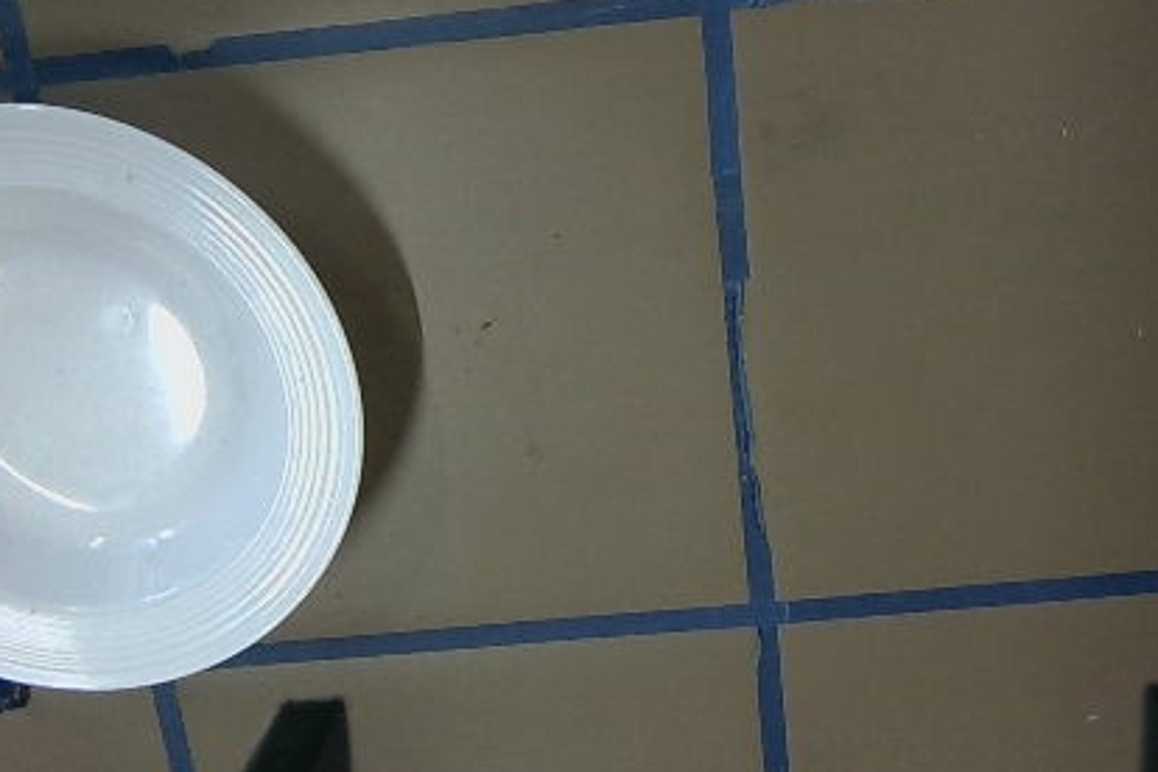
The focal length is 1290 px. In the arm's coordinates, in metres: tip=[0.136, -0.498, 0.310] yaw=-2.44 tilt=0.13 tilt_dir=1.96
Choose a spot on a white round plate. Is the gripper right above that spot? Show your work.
White round plate: pixel (46, 390)
Going straight down, the gripper lands at: (710, 225)
Gap right in the picture ≈ -0.250 m
Gap up in the picture ≈ -0.059 m
Picture right, in the arm's axes = (cos(yaw), sin(yaw)) = (cos(-2.44), sin(-2.44)) = (-0.764, -0.645)
Picture up, in the arm's axes = (-sin(yaw), cos(yaw)) = (0.645, -0.764)
Move = gap right × picture right + gap up × picture up = -0.250 × (-0.764, -0.645) + (-0.059) × (0.645, -0.764) = (0.153, 0.206) m
New position = tip + move = (0.136, -0.498) + (0.153, 0.206) = (0.289, -0.292) m
Distance to move = √(0.153² + 0.206²) = 0.257 m
Lined up (within 0.02 m)? 0.257 ≥ 0.02, so no
